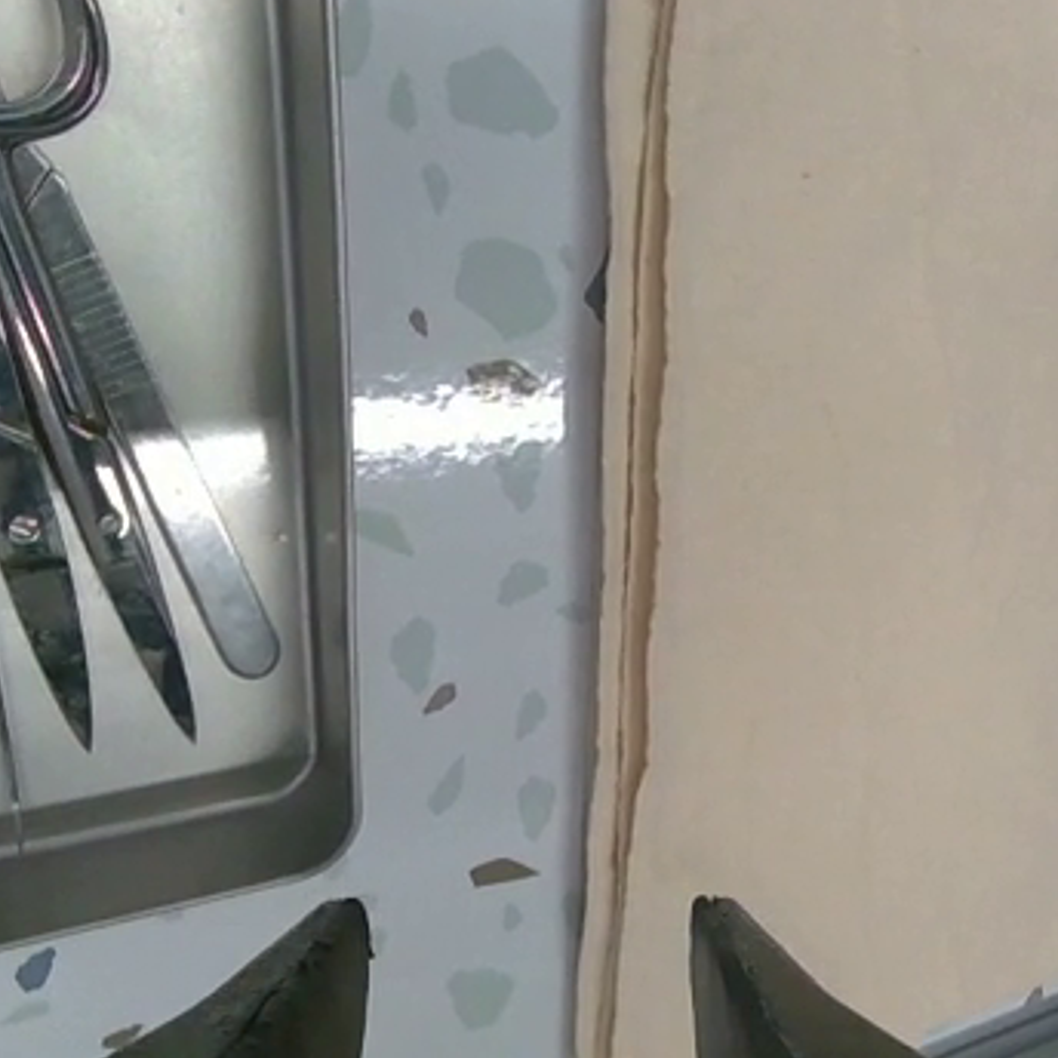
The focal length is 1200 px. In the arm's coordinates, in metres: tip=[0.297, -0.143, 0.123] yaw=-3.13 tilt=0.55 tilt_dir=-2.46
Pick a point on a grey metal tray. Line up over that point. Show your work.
Grey metal tray: at (204, 161)
Going straight down, the gripper lands at: (305, 586)
Offset right in the image ≈ -0.009 m
Offset up in the image ≈ 0.077 m
Image right, in the arm's axes = (cos(yaw), sin(yaw)) = (cos(-3.13), sin(-3.13)) = (-1.000, -0.012)
Image up, in the arm's axes = (-sin(yaw), cos(yaw)) = (0.012, -1.000)
Move = offset right × image right + offset up × image up = -0.009 × (-1.000, -0.012) + 0.077 × (0.012, -1.000) = (0.010, -0.077) m
Target = tip + move = (0.297, -0.143) + (0.010, -0.077) = (0.307, -0.220) m
Length of the move = √(0.010² + (-0.077)²) = 0.078 m
Lined up before moving (within 0.02 m)? 0.078 ≥ 0.02, so no
